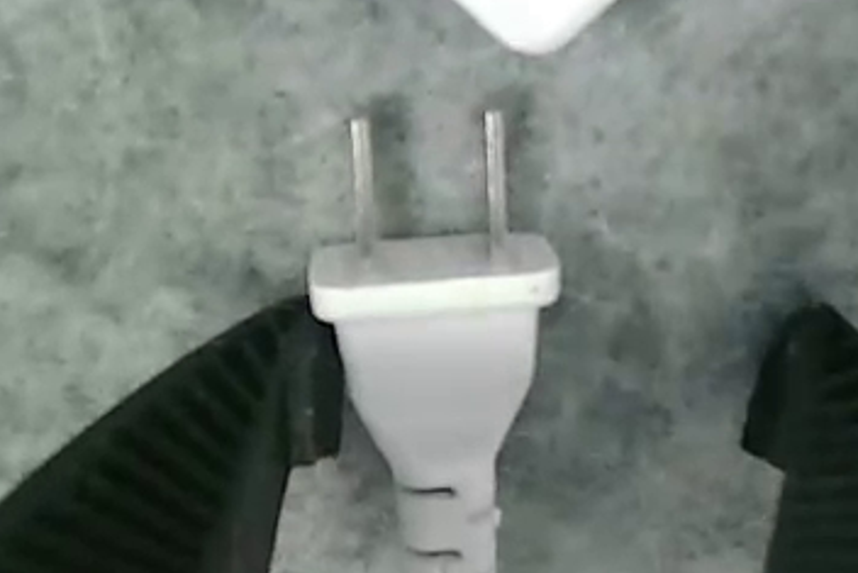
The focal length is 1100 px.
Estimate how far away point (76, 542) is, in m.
0.089
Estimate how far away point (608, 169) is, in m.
0.111
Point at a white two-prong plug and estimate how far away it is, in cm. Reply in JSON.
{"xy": [430, 315], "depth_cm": 10.8}
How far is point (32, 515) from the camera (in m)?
0.090
